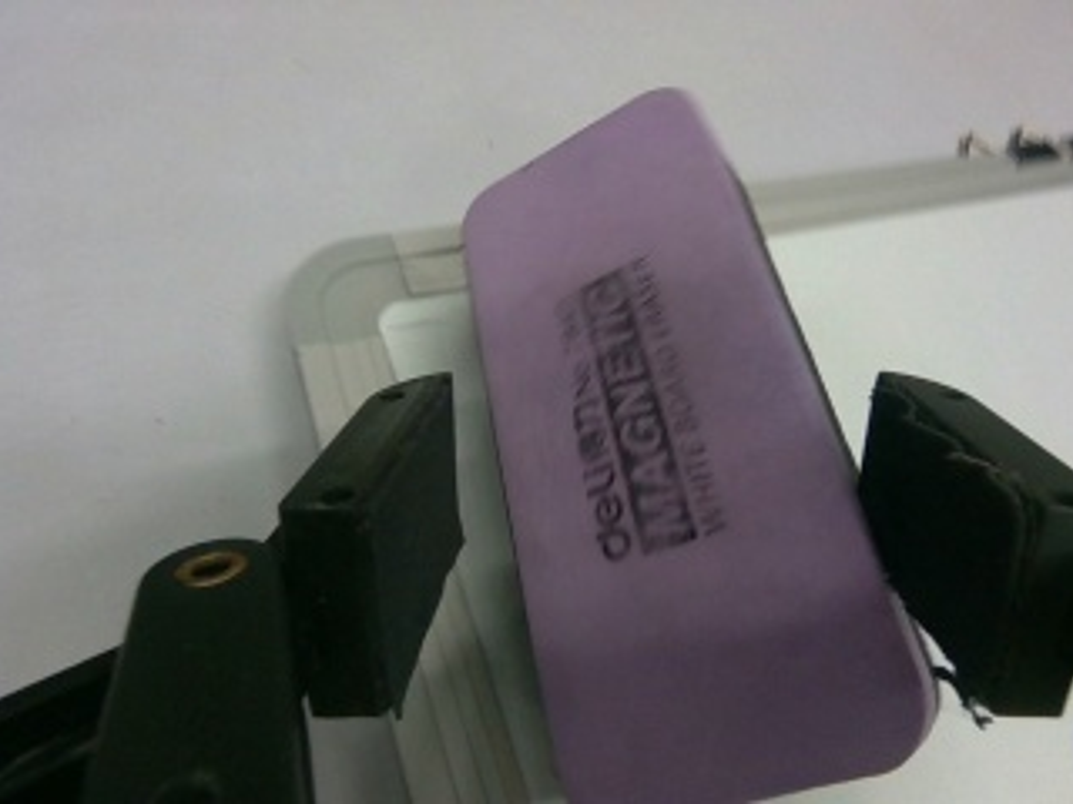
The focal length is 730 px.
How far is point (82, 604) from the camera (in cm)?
12.3
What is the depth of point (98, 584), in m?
0.12
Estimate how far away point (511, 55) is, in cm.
21.8
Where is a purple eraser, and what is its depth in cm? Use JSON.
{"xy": [729, 658], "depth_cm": 8.5}
